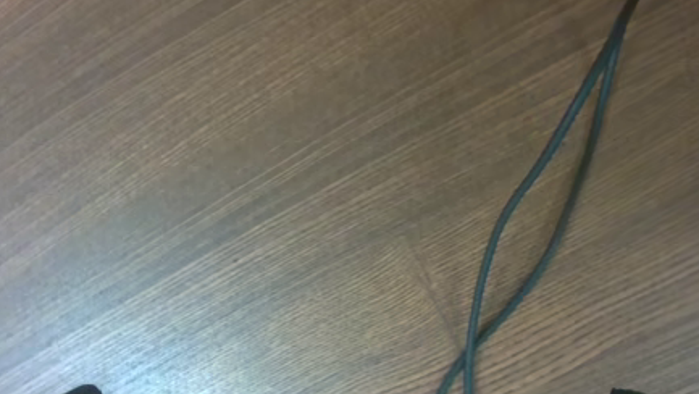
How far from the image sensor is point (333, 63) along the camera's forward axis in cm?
30.4

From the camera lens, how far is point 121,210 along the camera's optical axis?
327 mm

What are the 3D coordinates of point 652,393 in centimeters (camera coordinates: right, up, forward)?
(14.8, -9.5, 24.4)

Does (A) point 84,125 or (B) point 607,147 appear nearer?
(B) point 607,147

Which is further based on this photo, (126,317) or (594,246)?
(126,317)

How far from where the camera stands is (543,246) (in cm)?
26.5

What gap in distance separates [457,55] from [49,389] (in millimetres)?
318

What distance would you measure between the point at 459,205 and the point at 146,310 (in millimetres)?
195

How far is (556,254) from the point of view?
0.263m

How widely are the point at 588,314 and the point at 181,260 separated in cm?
22.8

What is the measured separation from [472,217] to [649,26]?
13.2cm

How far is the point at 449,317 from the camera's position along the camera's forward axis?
0.892 ft

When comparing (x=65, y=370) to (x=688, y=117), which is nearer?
(x=688, y=117)

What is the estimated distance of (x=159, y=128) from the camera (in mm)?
327

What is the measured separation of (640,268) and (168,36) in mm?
301

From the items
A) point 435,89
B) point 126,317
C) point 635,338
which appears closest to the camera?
point 635,338

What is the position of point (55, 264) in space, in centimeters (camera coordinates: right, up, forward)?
(-18.6, -4.3, 33.4)

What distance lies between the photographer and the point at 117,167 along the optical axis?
1.086 ft

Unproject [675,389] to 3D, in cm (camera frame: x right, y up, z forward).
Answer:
(15.8, -9.3, 24.2)

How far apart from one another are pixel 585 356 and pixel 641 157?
0.103m

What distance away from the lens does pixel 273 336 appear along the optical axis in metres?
0.294

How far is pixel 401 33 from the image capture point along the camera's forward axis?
0.297 m

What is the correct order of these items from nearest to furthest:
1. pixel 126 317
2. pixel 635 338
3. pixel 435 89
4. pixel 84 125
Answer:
1. pixel 635 338
2. pixel 435 89
3. pixel 126 317
4. pixel 84 125
